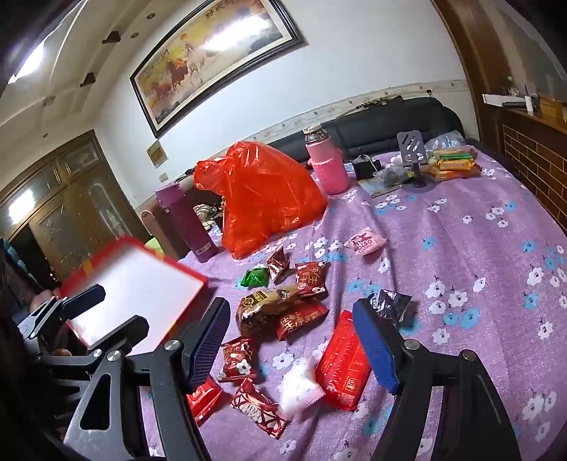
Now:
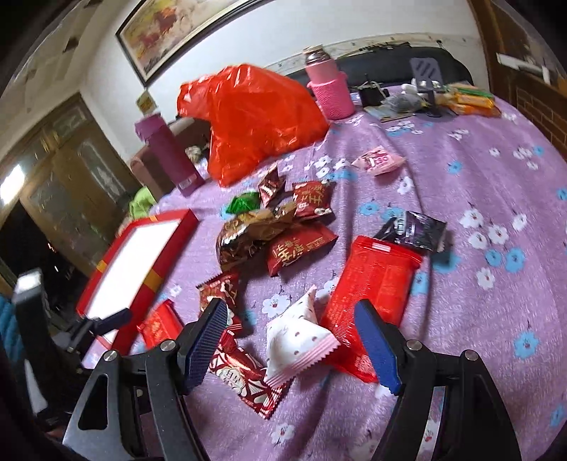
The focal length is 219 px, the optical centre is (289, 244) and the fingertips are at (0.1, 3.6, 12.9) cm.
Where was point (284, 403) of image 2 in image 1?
[289, 427]
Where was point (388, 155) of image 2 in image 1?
[372, 238]
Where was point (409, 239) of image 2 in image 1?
[380, 312]
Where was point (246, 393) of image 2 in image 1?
[261, 420]
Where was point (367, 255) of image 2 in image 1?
[349, 325]
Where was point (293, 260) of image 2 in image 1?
[296, 328]
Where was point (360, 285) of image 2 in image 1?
[342, 347]
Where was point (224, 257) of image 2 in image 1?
[244, 327]
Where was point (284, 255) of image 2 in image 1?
[289, 325]
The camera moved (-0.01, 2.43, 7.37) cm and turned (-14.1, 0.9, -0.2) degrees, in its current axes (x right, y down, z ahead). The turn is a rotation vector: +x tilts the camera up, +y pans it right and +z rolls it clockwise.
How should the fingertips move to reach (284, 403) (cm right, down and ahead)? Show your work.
Match in image 1: (289, 427)
Lens distortion: too large to triangulate
Depth by eye ≈ 12.4 cm
Right of the camera ≈ -0.3 cm
Down from the camera ≈ 11.2 cm
From the fingertips = (right, down, depth) - fingertips = (-0.3, 11.2, 12.4) - (0.1, 3.6, 12.9) = (-0.4, 7.6, -0.5) cm
If I closed now, would that point be between the fingertips? no
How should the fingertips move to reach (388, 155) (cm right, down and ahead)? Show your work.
Match in image 1: (372, 238)
Lens distortion: too large to triangulate
Depth by eye ≈ 22.6 cm
Right of the camera ≈ 11.9 cm
Down from the camera ≈ -10.6 cm
From the fingertips = (right, down, depth) - fingertips = (11.9, -10.6, 22.6) - (0.1, 3.6, 12.9) = (11.8, -14.2, 9.7) cm
If I closed now, would that point be between the fingertips? no
